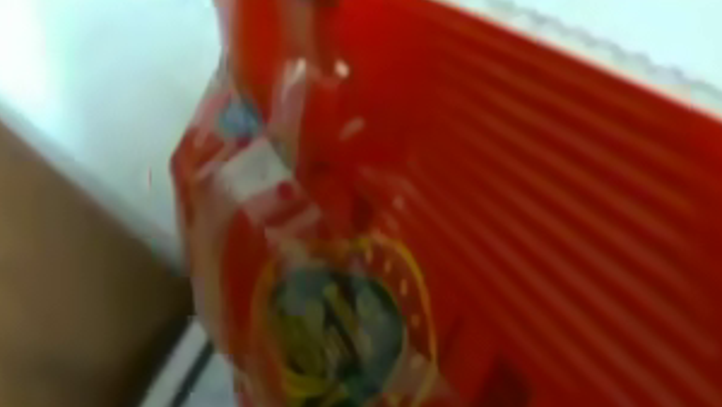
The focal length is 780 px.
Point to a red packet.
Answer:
(504, 234)

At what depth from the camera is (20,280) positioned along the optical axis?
14.80 inches

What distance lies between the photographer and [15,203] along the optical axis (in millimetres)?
392

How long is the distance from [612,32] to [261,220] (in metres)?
0.218

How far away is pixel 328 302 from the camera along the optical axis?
0.276ft

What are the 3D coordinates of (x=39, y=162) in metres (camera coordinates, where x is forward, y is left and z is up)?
(0.411, 0.168, 0.021)

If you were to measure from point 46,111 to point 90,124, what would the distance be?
0.080 ft

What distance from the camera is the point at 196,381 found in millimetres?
328

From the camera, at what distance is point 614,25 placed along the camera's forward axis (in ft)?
0.918

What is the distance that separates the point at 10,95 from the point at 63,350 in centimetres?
13.1

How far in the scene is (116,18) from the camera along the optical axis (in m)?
0.344

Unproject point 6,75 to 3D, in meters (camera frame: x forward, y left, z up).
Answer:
(0.387, 0.175, 0.063)

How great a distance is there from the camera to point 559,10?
28.3cm

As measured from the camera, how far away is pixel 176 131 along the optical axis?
1.231 ft

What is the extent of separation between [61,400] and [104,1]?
18.2 cm
